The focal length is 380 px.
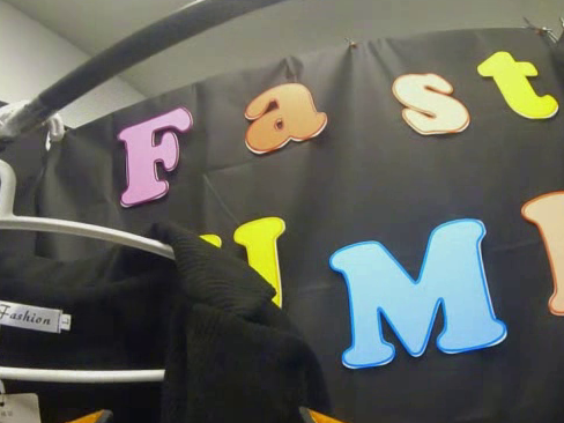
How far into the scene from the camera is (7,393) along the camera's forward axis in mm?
145

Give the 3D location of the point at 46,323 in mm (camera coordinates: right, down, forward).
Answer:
(-135, 71, 173)

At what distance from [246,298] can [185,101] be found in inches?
44.32

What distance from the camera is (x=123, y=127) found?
1.189m

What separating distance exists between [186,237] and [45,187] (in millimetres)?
1239

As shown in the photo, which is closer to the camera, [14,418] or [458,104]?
[14,418]

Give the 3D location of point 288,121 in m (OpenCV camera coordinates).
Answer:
(0.025, -0.279, 0.994)

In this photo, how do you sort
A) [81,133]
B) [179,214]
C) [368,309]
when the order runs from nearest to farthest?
1. [368,309]
2. [179,214]
3. [81,133]

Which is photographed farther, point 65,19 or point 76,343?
point 65,19

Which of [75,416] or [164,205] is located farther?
[164,205]

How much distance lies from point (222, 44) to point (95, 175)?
67.52 inches

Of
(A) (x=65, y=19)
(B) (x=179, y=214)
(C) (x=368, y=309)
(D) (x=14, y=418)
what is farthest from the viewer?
(A) (x=65, y=19)

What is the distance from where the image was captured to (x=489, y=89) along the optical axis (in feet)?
2.813

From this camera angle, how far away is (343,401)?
2.095 feet

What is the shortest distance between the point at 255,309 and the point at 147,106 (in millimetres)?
1221

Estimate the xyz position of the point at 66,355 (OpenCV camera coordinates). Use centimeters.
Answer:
(-12.3, 9.4, 17.2)

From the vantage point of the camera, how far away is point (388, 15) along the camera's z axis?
2159mm

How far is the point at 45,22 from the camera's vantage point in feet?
5.915

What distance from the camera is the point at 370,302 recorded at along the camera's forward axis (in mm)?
724

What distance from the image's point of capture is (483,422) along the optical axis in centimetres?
54.4

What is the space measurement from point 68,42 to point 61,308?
2.774 meters

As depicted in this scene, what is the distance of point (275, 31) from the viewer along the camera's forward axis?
89.95 inches

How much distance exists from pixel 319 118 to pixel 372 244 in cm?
41.6
